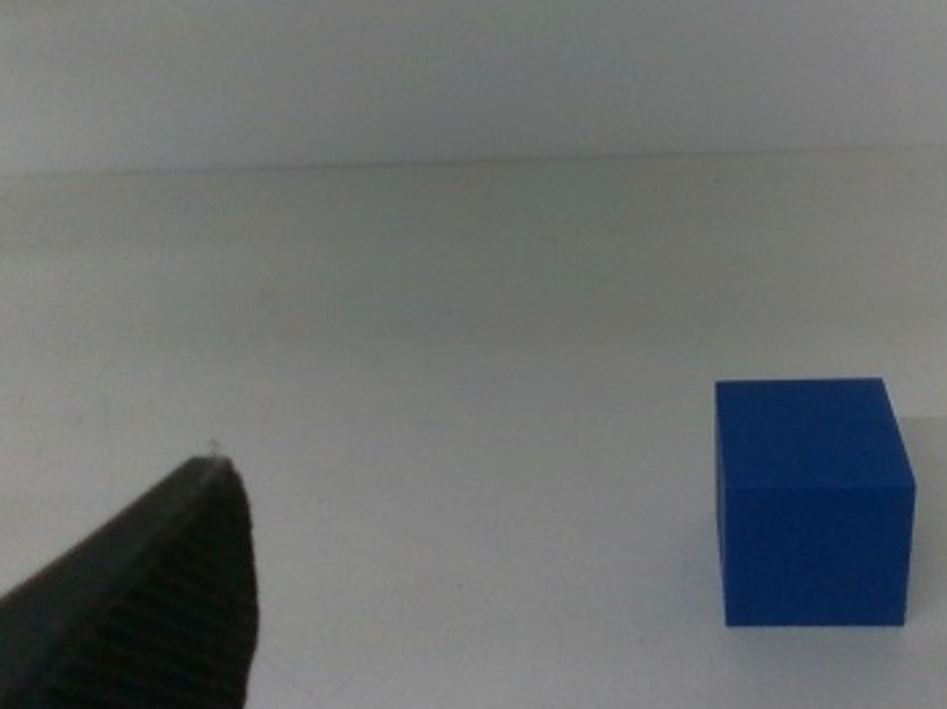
For the blue cube, the width is 51 millimetres.
